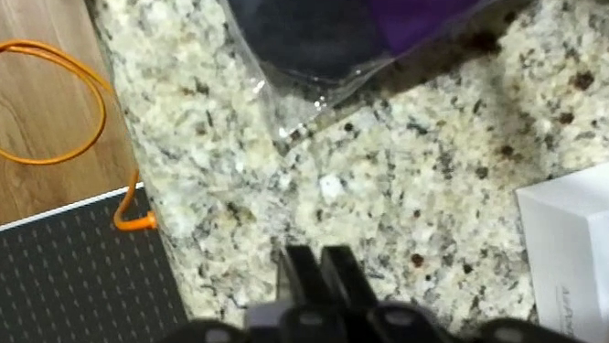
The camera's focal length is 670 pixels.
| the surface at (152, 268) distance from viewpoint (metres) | 1.13 |
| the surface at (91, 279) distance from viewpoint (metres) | 1.11 |
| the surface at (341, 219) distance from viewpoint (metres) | 0.27 |
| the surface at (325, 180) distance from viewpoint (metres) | 0.26 |
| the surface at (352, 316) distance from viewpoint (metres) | 0.14 |
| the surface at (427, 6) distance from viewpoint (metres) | 0.22 |
